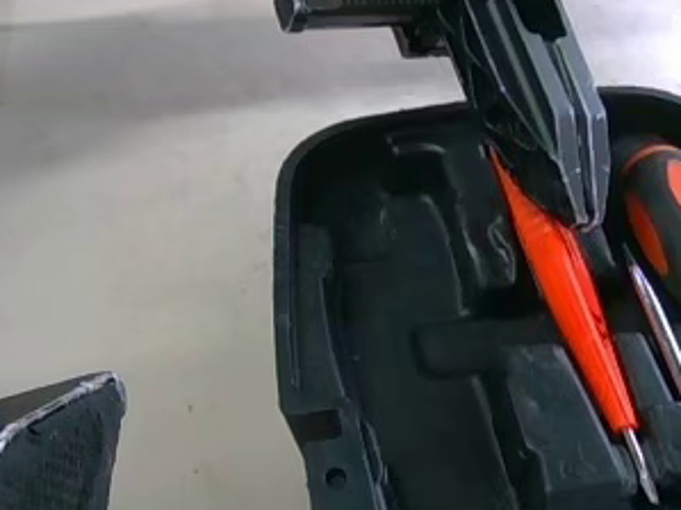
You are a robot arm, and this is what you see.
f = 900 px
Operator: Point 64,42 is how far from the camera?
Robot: 35.1 cm
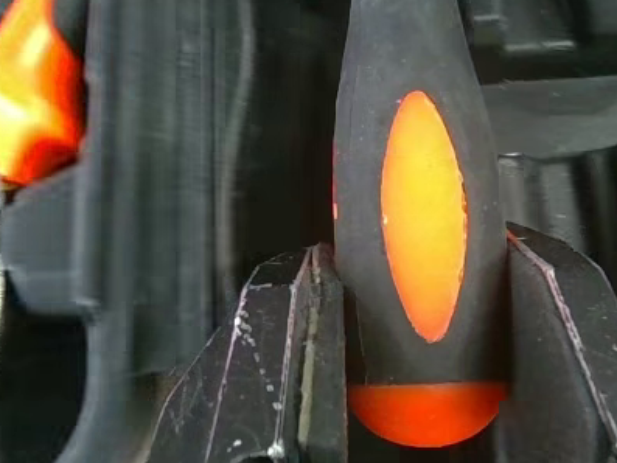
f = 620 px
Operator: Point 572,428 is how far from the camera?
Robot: 6.0 cm
